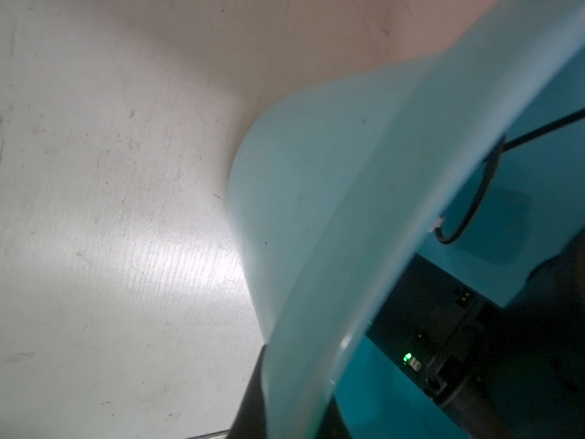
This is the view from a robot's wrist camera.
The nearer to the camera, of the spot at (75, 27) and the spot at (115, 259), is the spot at (75, 27).
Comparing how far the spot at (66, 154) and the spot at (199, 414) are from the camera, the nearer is the spot at (66, 154).
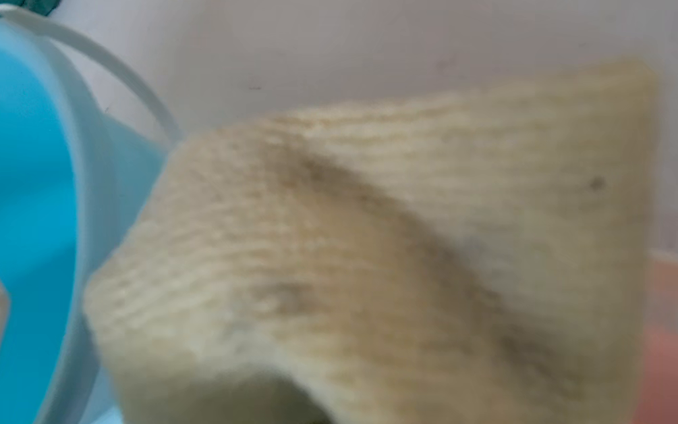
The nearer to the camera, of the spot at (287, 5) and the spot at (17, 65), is the spot at (17, 65).
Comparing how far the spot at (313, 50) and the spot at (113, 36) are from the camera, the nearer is the spot at (313, 50).
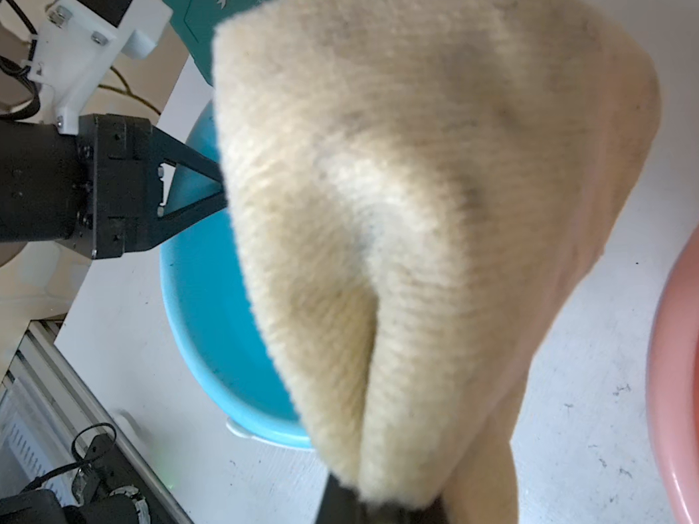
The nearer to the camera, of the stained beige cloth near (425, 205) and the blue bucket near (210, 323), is the stained beige cloth.
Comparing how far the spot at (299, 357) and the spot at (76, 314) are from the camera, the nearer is the spot at (299, 357).
